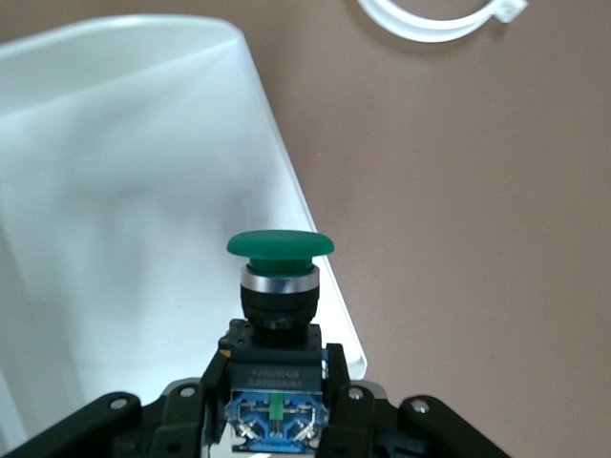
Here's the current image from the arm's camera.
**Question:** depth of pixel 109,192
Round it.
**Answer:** About 28 centimetres.

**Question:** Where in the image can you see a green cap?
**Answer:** 280,245

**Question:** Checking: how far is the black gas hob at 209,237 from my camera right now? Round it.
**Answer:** I can't see the black gas hob here.

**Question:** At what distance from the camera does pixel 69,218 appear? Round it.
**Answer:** About 27 centimetres.

